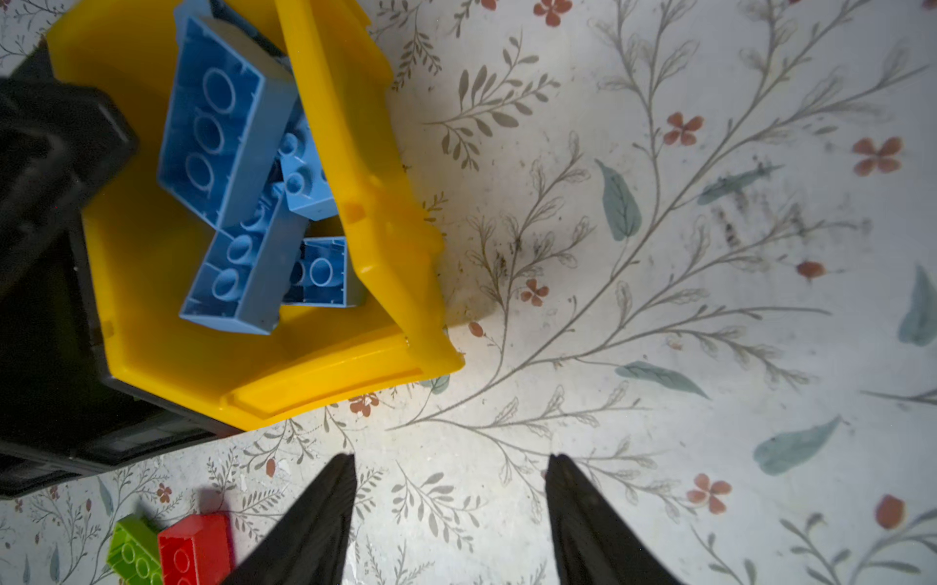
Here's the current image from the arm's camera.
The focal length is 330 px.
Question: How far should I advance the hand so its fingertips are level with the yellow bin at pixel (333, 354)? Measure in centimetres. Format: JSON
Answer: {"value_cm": 5}

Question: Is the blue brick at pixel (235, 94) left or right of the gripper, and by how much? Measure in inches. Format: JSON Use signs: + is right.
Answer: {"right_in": -3}

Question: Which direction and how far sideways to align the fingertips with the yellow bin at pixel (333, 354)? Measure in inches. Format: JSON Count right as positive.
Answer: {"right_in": -2}

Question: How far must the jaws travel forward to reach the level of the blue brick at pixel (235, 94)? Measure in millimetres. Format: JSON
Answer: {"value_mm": 76}

